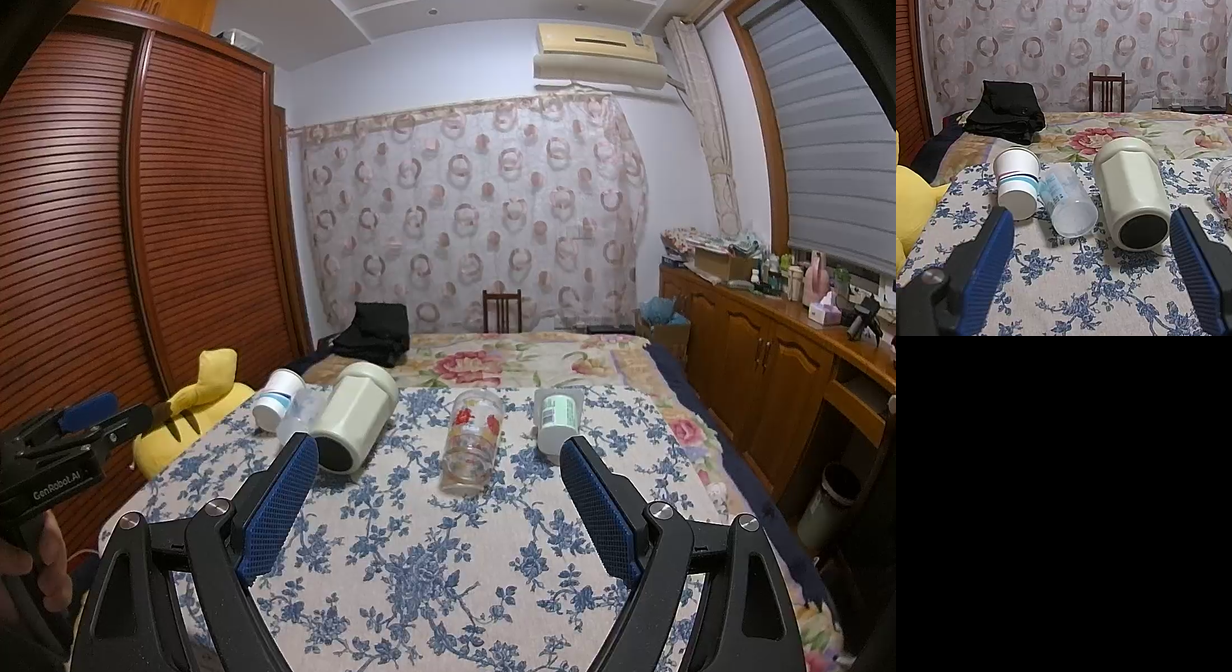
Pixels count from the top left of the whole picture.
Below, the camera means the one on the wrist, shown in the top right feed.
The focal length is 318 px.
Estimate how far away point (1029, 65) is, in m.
2.144
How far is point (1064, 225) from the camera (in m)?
0.353
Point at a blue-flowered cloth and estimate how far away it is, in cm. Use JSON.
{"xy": [1096, 331], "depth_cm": 24.1}
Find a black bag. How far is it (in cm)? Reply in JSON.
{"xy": [1006, 112], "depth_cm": 129.7}
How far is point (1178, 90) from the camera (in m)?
2.256
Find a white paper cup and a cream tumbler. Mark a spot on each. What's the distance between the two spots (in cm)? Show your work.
White paper cup: at (1017, 184), depth ≈ 38.3 cm
Cream tumbler: at (1133, 199), depth ≈ 32.3 cm
Gap in the image plane ≈ 13.6 cm
Depth gap = 38.3 − 32.3 = 6.0 cm
Distance = √(gap in the image plane² + depth gap²) = √(13.6² + 6.0²) = 14.9 cm
